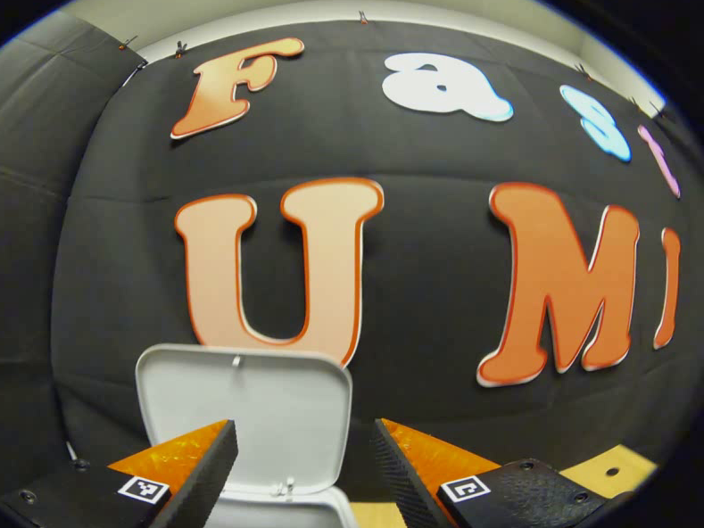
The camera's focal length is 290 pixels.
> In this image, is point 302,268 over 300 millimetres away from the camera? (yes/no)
yes
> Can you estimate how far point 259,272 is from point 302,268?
71 millimetres
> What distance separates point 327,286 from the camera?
400 millimetres
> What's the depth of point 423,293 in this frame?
393 millimetres
